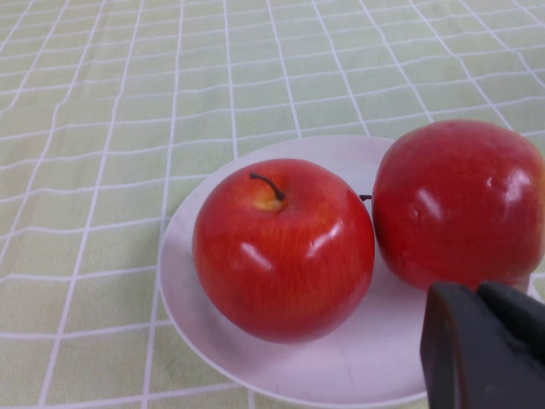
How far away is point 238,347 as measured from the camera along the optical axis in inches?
9.68

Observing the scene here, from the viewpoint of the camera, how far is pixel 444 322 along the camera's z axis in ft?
0.280

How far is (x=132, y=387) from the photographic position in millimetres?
238

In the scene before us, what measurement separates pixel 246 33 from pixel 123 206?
0.861 feet

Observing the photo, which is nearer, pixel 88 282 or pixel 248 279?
pixel 248 279

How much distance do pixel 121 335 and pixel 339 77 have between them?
11.11 inches

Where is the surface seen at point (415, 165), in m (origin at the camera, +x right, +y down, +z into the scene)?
(0.064, -0.020, 0.225)

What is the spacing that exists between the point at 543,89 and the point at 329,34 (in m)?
0.199

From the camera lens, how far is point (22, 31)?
1.890ft

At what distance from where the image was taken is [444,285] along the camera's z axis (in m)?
0.103

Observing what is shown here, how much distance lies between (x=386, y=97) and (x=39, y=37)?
1.263 feet

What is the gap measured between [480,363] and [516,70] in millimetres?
432

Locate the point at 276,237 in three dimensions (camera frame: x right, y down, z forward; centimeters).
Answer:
(0.3, 1.0, 20.1)

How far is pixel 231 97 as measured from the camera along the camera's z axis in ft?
1.402

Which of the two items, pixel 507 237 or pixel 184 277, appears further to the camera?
pixel 184 277

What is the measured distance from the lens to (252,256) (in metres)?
0.201

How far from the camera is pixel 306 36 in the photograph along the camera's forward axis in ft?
1.645

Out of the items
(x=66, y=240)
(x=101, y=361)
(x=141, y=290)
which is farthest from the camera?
(x=66, y=240)

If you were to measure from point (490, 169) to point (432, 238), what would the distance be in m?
0.036

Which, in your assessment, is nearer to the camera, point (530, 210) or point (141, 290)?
point (530, 210)

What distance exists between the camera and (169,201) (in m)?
0.335

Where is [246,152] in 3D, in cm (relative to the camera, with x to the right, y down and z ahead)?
(-1.6, -4.2, 36.8)

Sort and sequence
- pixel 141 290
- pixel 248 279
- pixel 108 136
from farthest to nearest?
pixel 108 136, pixel 141 290, pixel 248 279
